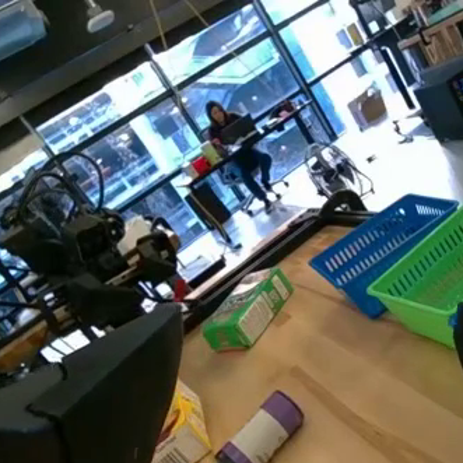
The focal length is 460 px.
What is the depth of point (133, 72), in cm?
388.1
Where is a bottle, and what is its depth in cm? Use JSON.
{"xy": [248, 452], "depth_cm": 35.7}
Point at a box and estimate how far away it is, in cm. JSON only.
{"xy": [235, 328], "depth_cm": 56.1}
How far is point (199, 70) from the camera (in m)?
4.004
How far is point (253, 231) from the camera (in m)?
3.793
